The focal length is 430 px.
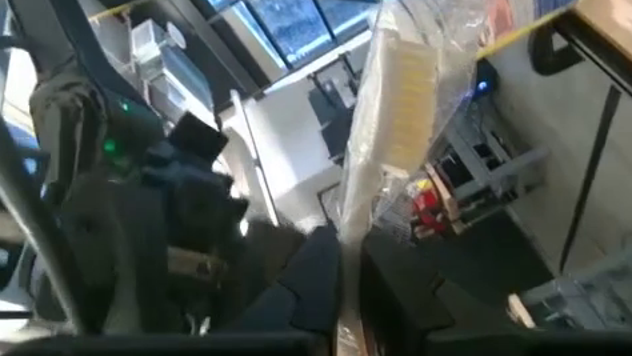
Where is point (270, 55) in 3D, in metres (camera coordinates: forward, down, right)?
(5.373, -1.539, -0.576)

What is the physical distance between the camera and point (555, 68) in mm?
554

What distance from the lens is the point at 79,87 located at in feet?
0.880

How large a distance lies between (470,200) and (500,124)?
0.867 meters

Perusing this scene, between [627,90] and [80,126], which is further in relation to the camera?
[627,90]

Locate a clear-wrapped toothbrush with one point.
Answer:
(394,112)

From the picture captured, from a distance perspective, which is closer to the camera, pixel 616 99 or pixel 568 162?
pixel 616 99

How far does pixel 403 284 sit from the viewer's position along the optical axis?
73 millimetres

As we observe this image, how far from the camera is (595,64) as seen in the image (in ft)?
1.538

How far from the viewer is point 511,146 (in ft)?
12.516

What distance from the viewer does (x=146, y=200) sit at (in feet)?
0.485

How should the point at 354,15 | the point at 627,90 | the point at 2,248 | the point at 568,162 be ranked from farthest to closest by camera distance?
the point at 354,15 > the point at 568,162 > the point at 627,90 > the point at 2,248

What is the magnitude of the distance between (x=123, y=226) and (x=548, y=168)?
12.462 ft

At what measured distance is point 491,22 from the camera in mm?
410

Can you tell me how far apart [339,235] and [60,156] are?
0.220 meters

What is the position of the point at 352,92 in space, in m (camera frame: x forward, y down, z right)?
(4.546, -0.901, 0.386)

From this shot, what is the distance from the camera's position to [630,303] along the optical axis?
287.9 cm

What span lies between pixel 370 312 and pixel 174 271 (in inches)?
4.40
